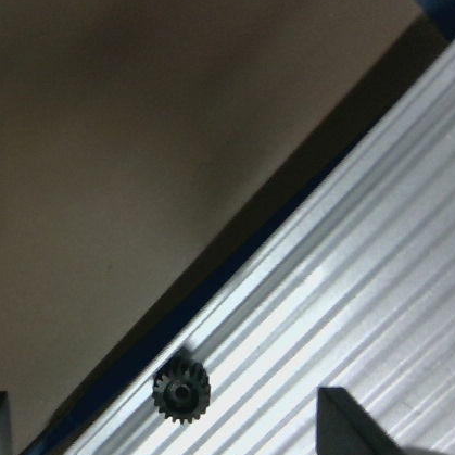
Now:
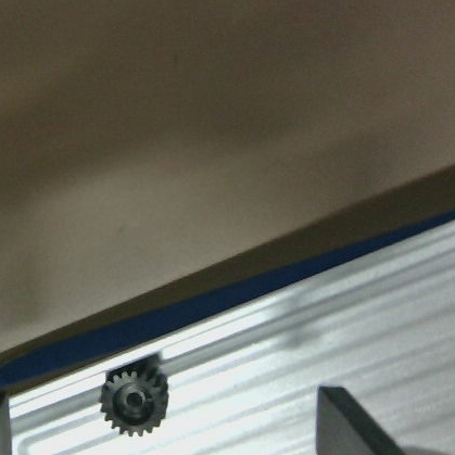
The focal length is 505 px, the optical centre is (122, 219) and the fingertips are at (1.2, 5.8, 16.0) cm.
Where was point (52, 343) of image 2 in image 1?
[102, 375]
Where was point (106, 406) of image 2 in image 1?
[162, 407]
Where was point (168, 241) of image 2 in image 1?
[151, 259]
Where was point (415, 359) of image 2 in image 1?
[392, 263]
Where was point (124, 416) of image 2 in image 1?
[178, 409]
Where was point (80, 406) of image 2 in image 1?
[146, 415]
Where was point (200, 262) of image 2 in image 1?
[183, 263]
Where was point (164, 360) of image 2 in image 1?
[193, 351]
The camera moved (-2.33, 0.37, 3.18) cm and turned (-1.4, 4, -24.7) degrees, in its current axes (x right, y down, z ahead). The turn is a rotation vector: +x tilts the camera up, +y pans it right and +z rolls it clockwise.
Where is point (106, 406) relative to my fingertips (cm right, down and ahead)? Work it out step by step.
In image 1: (162, 407)
Lens distortion: small
With the camera's turn undone = (162, 407) rotated by (1.4, -4, 24.7) degrees = (49, 386)
Parallax in x = 49 − 106 = -57 px
Pixels from centre = 49 − 122 = -73 px
Depth = (focal length × move right − pixels from centre × move ahead) / parallax = (505 × (-2.33) − (-73) × 3.18) / (-57) = (-1176.65 − (-232.14)) / (-57) = -944.51 / (-57) = 16.6 cm
Right of the camera = (x − centre x) × depth / focal length = (106 − 122) × 16.6 / 505 = -0.5 cm
Down from the camera = (y − centre y) × depth / focal length = (406 − 219) × 16.6 / 505 = 6.1 cm
From the fingertips = (right, down, depth) − fingertips = (-0.5, 6.1, 16.6) − (1.2, 5.8, 16.0) = (-1.7, 0.3, 0.6) cm
Between the fingers? maybe
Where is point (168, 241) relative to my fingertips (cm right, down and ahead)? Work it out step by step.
In image 1: (151, 259)
Lens distortion: small
With the camera's turn undone = (151, 259) rotated by (1.4, -4, 24.7) degrees = (100, 248)
Parallax in x = 100 − 168 = -68 px
Pixels from centre = 100 − 122 = -22 px
Depth = (focal length × move right − pixels from centre × move ahead) / parallax = (505 × (-2.33) − (-22) × 3.18) / (-68) = (-1176.65 − (-69.96)) / (-68) = -1106.69 / (-68) = 16.3 cm
Right of the camera = (x − centre x) × depth / focal length = (168 − 122) × 16.3 / 505 = 1.5 cm
Down from the camera = (y − centre y) × depth / focal length = (241 − 219) × 16.3 / 505 = 0.7 cm
From the fingertips = (right, down, depth) − fingertips = (1.5, 0.7, 16.3) − (1.2, 5.8, 16.0) = (0.3, -5.1, 0.3) cm
Between the fingers? no
